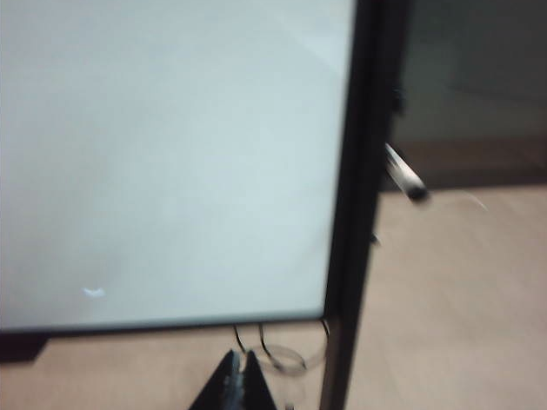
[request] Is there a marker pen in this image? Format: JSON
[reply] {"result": true}
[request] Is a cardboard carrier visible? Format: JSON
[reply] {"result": false}
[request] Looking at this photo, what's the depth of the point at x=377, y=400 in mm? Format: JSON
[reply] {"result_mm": 1075}
